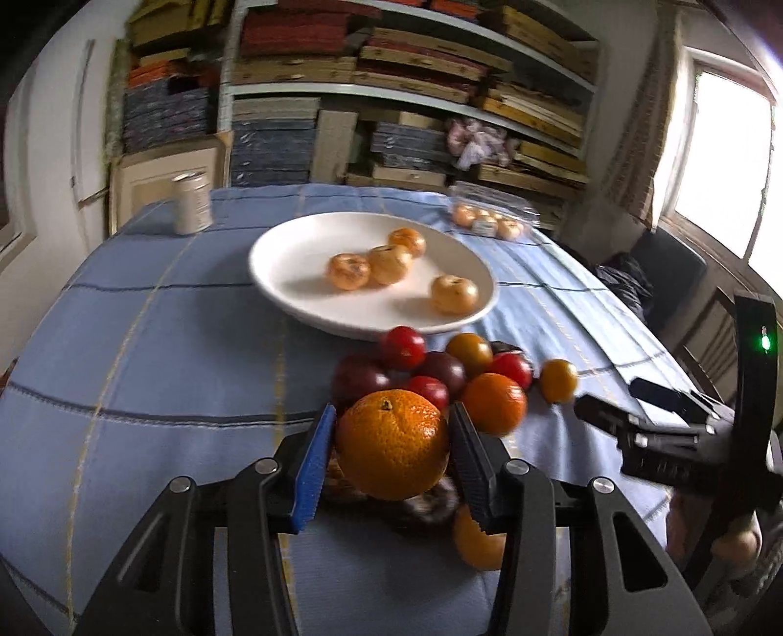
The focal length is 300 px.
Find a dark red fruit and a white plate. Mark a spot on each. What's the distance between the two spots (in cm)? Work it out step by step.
Dark red fruit: pixel (439, 365), depth ≈ 19.3 cm
White plate: pixel (289, 259), depth ≈ 31.1 cm
Gap in the image plane ≈ 17.6 cm
Depth gap = 31.1 - 19.3 = 11.8 cm
Straight-line distance = sqrt(gap in the image plane^2 + depth gap^2) = sqrt(17.6^2 + 11.8^2) = 21.2 cm
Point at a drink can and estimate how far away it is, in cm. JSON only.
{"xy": [191, 186], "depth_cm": 31.8}
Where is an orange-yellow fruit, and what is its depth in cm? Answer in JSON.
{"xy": [392, 436], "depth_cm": 9.6}
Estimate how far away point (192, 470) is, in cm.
13.8
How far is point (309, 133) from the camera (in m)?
1.086
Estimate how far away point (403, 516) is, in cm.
13.1
